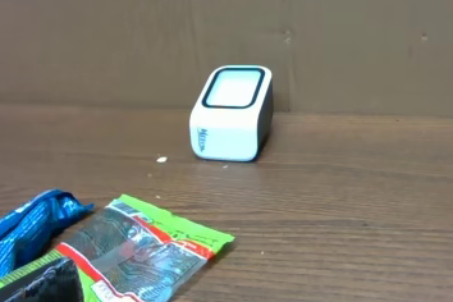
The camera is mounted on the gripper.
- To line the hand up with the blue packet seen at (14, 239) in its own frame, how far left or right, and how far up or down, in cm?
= 23.1 left / 16.5 down
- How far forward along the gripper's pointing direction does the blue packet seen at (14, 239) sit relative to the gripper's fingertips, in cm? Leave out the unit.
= 21.1
